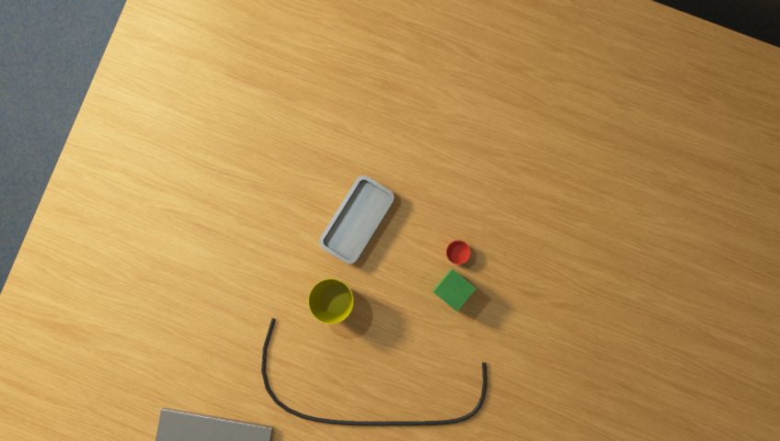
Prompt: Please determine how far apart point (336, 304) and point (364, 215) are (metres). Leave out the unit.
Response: 0.141

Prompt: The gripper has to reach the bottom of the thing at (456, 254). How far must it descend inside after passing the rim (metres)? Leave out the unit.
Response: 0.014

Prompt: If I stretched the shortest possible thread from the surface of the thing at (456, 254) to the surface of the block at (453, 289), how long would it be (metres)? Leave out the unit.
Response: 0.008

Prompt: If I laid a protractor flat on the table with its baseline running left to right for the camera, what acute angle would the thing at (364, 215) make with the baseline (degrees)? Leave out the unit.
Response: 58

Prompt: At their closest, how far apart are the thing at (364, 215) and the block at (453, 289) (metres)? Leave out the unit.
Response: 0.119

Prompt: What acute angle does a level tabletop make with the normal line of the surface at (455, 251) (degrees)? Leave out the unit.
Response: 90

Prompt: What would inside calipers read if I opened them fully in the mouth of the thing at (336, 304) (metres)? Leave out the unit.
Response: 0.062

